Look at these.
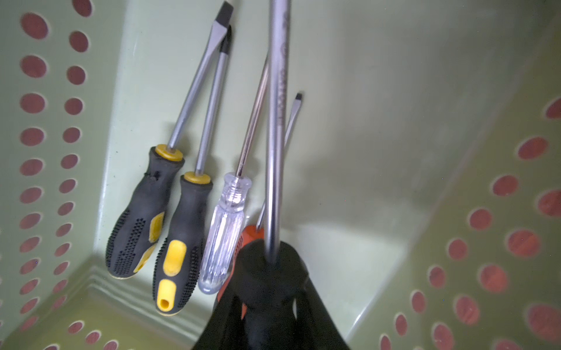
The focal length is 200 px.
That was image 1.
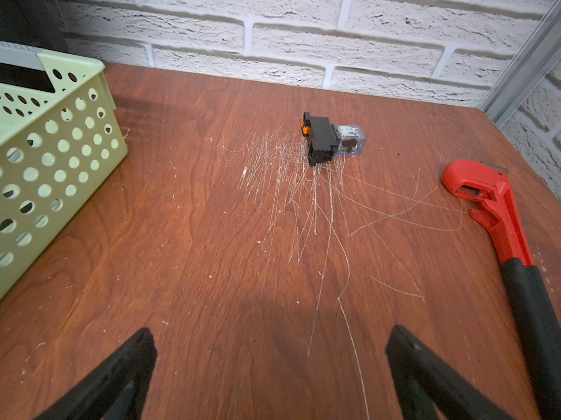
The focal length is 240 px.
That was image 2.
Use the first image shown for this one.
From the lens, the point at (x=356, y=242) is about 11.8 centimetres away.
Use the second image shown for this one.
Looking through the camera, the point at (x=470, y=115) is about 36.0 centimetres away.
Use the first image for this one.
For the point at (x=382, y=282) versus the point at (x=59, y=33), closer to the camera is the point at (x=59, y=33).
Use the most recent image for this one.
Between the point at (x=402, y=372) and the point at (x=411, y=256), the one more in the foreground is the point at (x=402, y=372).
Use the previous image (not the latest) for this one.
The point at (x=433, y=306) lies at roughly 8.6 centimetres from the camera.
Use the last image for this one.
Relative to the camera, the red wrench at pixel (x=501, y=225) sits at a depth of 21.4 centimetres.
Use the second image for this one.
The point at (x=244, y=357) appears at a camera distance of 14.8 centimetres.
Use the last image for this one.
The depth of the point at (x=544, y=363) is 15.4 centimetres.
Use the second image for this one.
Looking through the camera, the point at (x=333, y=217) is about 21.9 centimetres away.
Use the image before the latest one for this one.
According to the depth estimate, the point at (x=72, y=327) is 14.5 centimetres from the camera.
